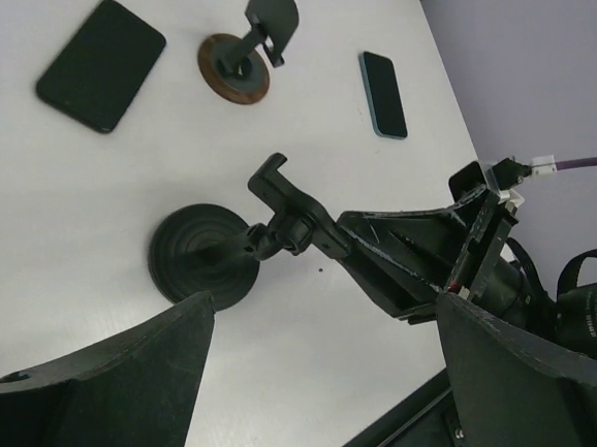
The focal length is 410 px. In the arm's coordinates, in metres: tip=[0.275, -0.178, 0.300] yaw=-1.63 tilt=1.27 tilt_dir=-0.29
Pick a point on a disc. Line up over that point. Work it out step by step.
Disc: pixel (180, 274)
Spot straight below the gripper: (137, 349)
Offset right in the picture ≈ 0.028 m
Offset up in the picture ≈ 0.074 m
Picture right, in the arm's axes = (cos(yaw), sin(yaw)) = (cos(-1.63), sin(-1.63)) = (-0.059, -0.998)
Picture up, in the arm's axes = (-sin(yaw), cos(yaw)) = (0.998, -0.059)
Move = offset right × picture right + offset up × picture up = 0.028 × (-0.059, -0.998) + 0.074 × (0.998, -0.059) = (0.072, -0.032) m
Goal = tip + move = (0.275, -0.178) + (0.072, -0.032) = (0.347, -0.210) m
Distance to move = √(0.072² + (-0.032)²) = 0.079 m
Lined up before the move (within 0.02 m)? 0.079 ≥ 0.02, so no
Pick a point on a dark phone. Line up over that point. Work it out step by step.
Dark phone: pixel (93, 82)
Spot straight below the gripper: (137, 349)
Offset right in the picture ≈ -0.079 m
Offset up in the picture ≈ 0.251 m
Picture right, in the arm's axes = (cos(yaw), sin(yaw)) = (cos(-1.63), sin(-1.63)) = (-0.059, -0.998)
Picture up, in the arm's axes = (-sin(yaw), cos(yaw)) = (0.998, -0.059)
Move = offset right × picture right + offset up × picture up = -0.079 × (-0.059, -0.998) + 0.251 × (0.998, -0.059) = (0.255, 0.064) m
Goal = tip + move = (0.275, -0.178) + (0.255, 0.064) = (0.530, -0.114) m
Distance to move = √(0.255² + 0.064²) = 0.263 m
Lined up before the move (within 0.02 m)? 0.263 ≥ 0.02, so no
